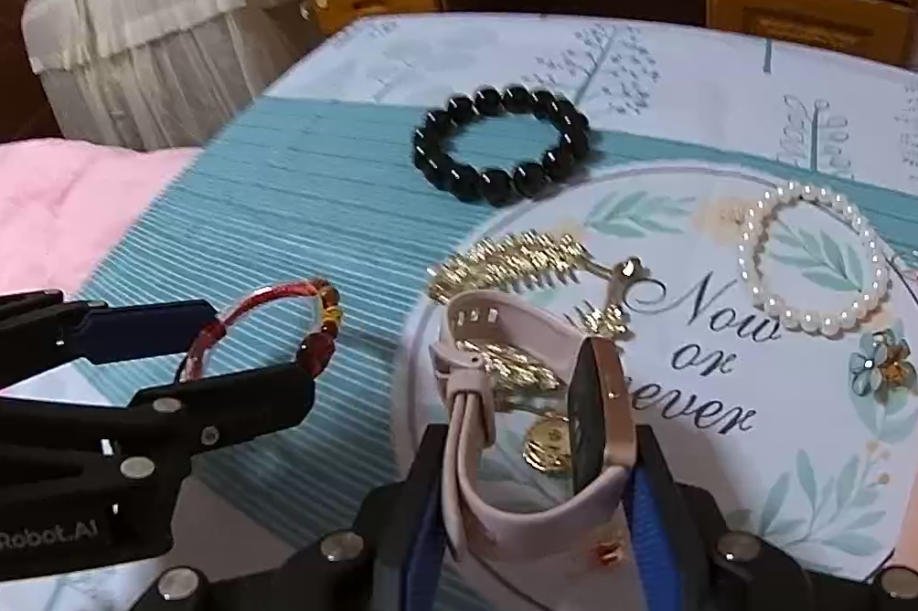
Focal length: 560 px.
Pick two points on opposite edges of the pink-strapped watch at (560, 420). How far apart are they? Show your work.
Real size ≈ 3.8 cm
Opposite edges: (449, 429), (632, 415)
Size in pixels = √((632 − 449)² + (429 − 415)²) = 184 px
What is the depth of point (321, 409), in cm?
19.1
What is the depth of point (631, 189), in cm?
24.6
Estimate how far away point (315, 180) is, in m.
0.284
